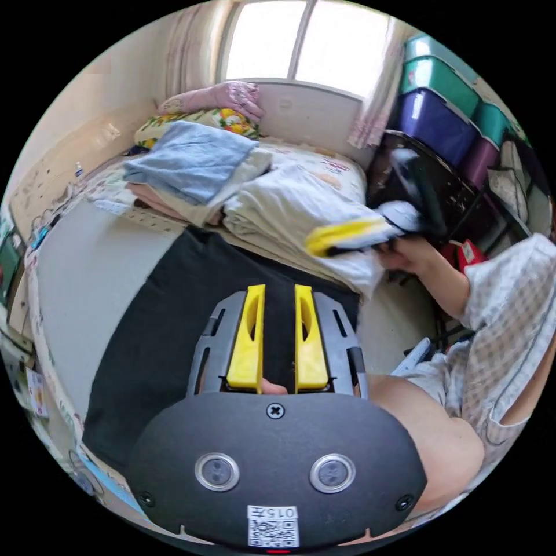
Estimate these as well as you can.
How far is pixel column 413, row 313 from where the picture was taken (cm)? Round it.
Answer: ~114 centimetres
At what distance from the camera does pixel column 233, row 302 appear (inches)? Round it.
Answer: ~4 inches
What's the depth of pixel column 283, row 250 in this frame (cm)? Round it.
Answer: ~39 centimetres
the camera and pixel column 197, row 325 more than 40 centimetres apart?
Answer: no
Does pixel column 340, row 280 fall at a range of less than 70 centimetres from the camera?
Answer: yes
